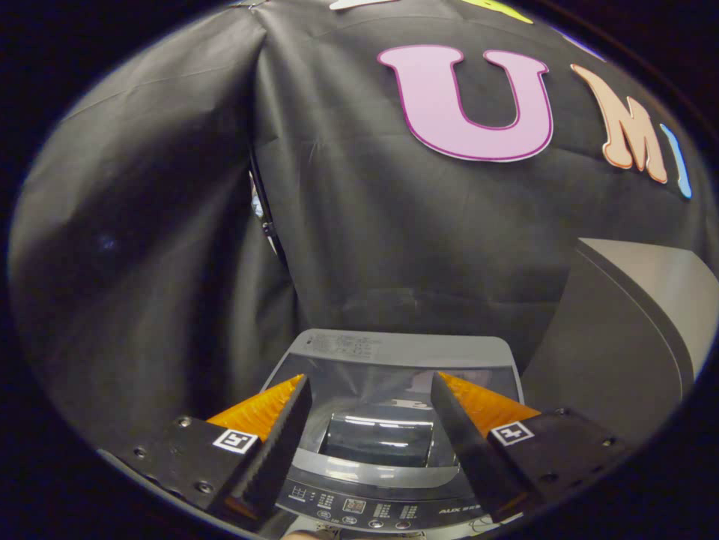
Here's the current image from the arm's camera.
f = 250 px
Relative to the camera, point (510, 187) sits at a depth of two hundred ninety-three millimetres.
Point (416, 194) is at a depth of three hundred forty-nine millimetres.
Looking at point (541, 191) and point (481, 280), the one further back is point (481, 280).
Point (404, 226) is at a depth of three hundred seventy-nine millimetres.
